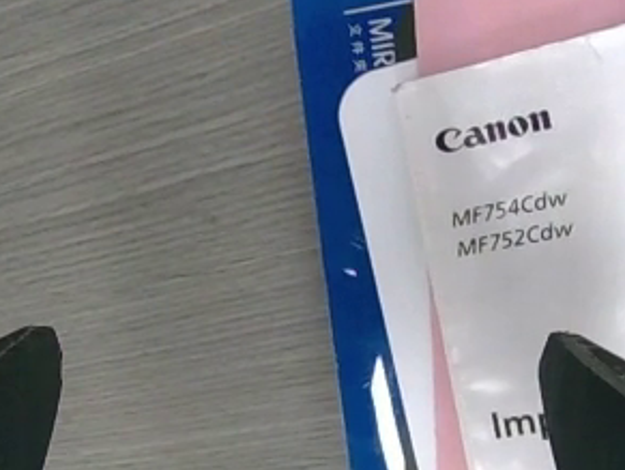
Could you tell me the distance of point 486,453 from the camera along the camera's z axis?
0.728 ft

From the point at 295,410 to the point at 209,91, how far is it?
10.5cm

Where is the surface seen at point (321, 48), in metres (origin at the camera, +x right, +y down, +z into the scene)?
(0.002, -0.054, 0.243)

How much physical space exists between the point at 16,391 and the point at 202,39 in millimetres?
167

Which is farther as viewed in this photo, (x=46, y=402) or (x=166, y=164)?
(x=166, y=164)

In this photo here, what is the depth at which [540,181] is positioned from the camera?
21.7 cm

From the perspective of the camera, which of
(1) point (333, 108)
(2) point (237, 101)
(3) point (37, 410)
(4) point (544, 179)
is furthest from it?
(2) point (237, 101)

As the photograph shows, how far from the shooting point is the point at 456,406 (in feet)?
0.74

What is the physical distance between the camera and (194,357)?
0.28 meters

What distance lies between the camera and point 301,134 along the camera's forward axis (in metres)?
0.26

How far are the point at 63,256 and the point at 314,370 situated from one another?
3.86 inches

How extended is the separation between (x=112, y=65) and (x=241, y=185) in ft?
0.20

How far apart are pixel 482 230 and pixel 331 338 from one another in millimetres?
62

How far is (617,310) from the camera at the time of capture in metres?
0.21

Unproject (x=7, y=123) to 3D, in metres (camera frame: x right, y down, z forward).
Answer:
(-0.108, -0.039, 0.297)

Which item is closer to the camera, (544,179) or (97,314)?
(544,179)

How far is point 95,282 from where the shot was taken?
0.29 meters

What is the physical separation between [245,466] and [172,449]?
27 mm

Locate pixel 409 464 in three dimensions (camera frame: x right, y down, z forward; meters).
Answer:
(0.027, 0.064, 0.234)

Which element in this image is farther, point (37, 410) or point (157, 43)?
point (157, 43)

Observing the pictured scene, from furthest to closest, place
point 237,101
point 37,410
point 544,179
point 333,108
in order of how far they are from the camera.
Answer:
point 237,101 > point 333,108 > point 544,179 > point 37,410

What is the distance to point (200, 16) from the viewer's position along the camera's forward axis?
10.66 inches

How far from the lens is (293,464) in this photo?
26.4cm
